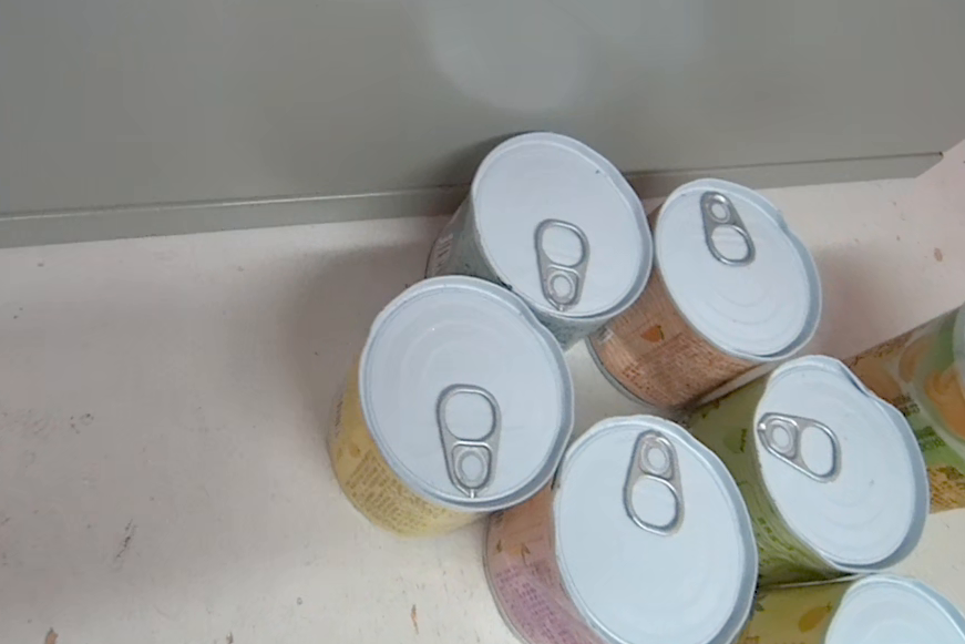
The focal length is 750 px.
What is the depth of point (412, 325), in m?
0.251
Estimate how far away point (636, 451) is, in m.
0.256
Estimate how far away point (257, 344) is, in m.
0.297
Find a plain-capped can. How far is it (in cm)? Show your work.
Pixel: (454, 418)
Edges: (357, 369), (557, 458)
Span in pixels = sqrt((557 - 357)**2 + (458 - 369)**2) = 219 px
Physical span ~ 7.2 cm
Distance = focal length * physical span / span in pixels = 750 * 7.2 / 219 = 24.7 cm
